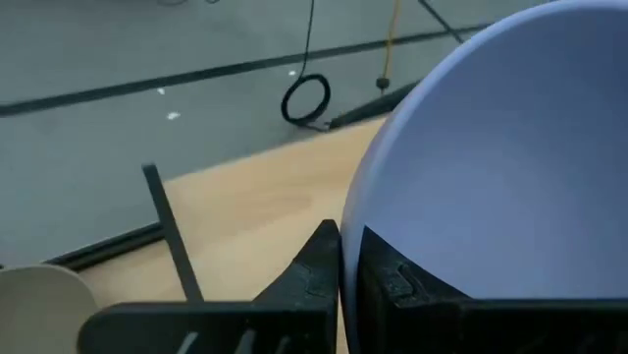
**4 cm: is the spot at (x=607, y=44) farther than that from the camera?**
Yep

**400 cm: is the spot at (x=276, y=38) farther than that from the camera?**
Nope

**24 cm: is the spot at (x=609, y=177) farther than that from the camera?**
Nope

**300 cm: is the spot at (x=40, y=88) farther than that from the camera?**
Nope

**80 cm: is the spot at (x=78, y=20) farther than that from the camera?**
Yep

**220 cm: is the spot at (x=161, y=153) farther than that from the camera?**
Nope

